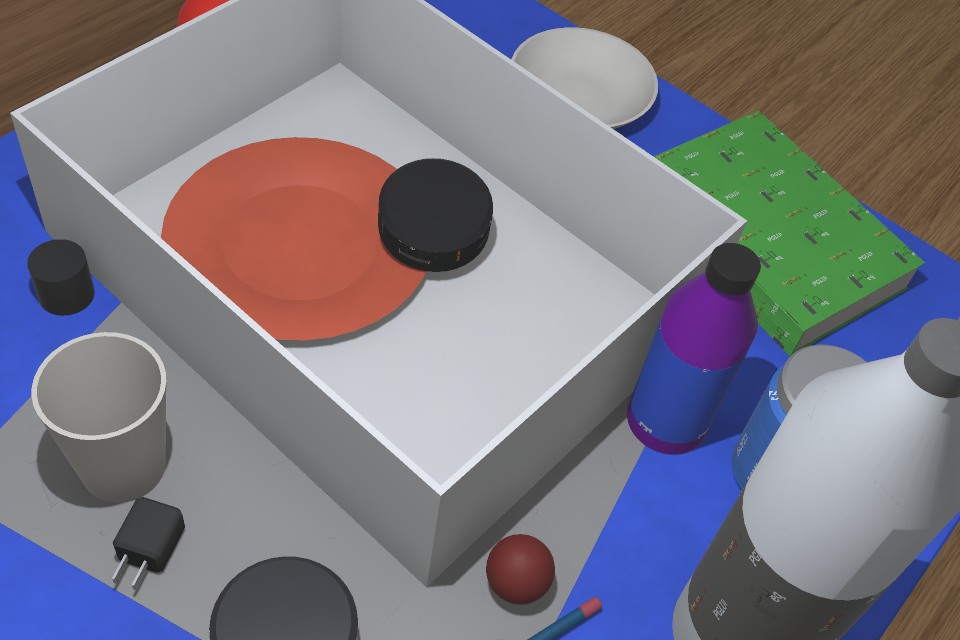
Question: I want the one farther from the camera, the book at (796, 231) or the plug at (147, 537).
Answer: The book.

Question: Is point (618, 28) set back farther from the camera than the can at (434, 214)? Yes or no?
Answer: Yes.

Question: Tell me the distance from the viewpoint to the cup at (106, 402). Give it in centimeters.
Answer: 72.8 cm.

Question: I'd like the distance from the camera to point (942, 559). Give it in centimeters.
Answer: 180.1 cm.

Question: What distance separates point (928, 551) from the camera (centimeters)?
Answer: 76.6 cm.

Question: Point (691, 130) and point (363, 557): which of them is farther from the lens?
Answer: Point (691, 130).

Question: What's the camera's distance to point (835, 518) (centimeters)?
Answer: 51.6 cm.

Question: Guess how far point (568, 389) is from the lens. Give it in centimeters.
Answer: 68.3 cm.

